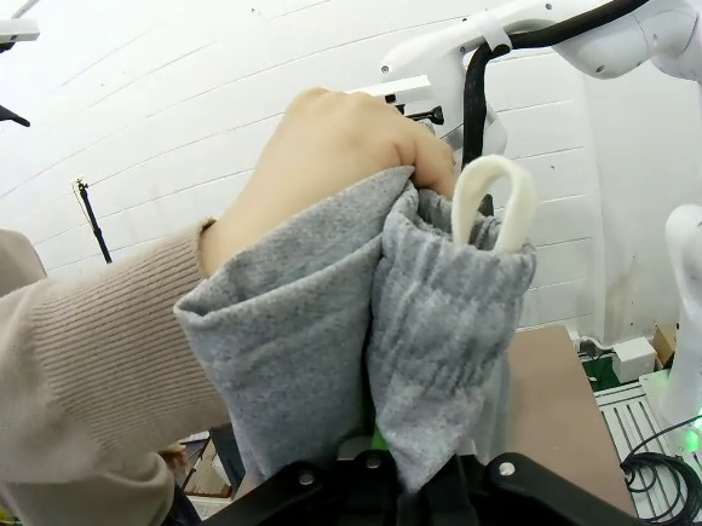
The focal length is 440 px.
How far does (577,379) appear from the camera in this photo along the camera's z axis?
0.67 metres

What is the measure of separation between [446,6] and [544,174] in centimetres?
79.1

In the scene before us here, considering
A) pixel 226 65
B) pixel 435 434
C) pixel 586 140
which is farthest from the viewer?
pixel 226 65

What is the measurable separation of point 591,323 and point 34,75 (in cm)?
319.8

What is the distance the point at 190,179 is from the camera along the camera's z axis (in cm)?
190.9

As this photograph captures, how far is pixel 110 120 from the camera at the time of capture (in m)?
1.87

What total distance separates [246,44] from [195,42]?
0.25 meters

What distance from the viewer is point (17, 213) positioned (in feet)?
7.22

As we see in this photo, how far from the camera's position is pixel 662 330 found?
1.41 meters

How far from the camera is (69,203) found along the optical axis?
208.8 centimetres

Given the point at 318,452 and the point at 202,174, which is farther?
the point at 202,174

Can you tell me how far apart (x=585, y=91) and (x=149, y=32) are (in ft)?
6.30

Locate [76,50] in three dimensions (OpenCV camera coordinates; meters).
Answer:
(-1.413, -1.100, 1.748)

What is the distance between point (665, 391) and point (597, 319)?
125.7cm

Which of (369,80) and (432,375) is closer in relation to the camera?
(432,375)

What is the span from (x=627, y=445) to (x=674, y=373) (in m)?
0.16

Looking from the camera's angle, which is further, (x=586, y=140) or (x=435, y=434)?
(x=586, y=140)

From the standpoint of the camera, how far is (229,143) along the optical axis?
1823mm

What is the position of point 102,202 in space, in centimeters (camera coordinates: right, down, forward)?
(-131.3, -32.3, 204.0)

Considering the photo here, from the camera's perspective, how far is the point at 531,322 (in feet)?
6.25

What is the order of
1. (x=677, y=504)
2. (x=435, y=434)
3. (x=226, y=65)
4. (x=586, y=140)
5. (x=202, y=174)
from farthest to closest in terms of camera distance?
(x=202, y=174) → (x=226, y=65) → (x=586, y=140) → (x=677, y=504) → (x=435, y=434)

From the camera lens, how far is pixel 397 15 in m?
1.55

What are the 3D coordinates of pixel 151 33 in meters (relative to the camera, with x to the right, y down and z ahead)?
(-0.925, -1.068, 1.689)
